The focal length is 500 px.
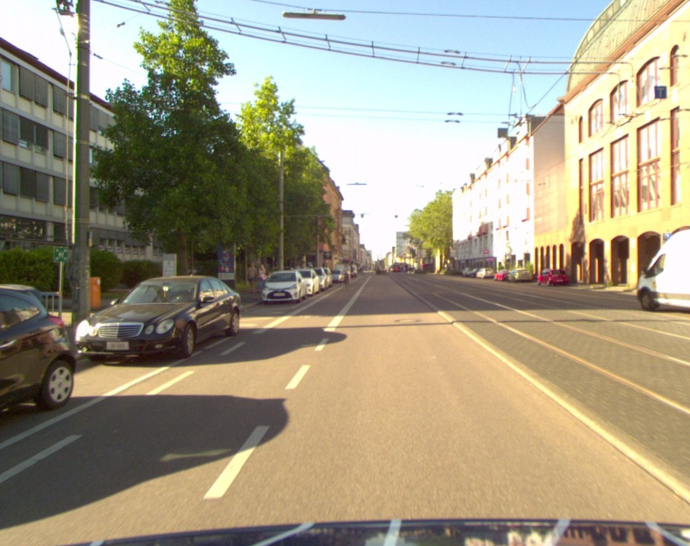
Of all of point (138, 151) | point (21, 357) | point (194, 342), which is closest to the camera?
point (21, 357)

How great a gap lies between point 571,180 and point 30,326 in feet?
141

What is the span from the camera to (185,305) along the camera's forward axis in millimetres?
10351

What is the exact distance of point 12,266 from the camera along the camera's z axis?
18.7m

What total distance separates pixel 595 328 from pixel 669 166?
20959 millimetres

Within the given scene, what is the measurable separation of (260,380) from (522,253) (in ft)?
176

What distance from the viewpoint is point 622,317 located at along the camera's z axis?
1358cm

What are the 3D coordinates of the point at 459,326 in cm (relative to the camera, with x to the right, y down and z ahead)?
(301, 136, 1239)

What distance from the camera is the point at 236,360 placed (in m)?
9.65

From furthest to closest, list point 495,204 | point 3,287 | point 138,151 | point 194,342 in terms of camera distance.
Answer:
point 495,204
point 138,151
point 3,287
point 194,342

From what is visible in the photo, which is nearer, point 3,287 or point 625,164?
point 3,287

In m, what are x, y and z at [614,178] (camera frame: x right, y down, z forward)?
(19.48, -6.70, 33.52)

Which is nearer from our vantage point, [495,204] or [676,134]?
[676,134]

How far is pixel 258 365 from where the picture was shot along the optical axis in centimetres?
900

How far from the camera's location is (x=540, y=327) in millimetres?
12108

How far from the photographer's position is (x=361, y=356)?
369 inches

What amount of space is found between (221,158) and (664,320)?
65.5ft

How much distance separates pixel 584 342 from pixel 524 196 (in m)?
48.5

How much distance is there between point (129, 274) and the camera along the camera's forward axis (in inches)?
1214

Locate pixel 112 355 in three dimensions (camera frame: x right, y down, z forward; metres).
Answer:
(-3.68, 1.34, 8.55)

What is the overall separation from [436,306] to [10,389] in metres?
14.6

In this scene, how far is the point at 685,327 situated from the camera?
11.4m

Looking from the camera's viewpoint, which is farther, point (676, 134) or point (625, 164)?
point (625, 164)
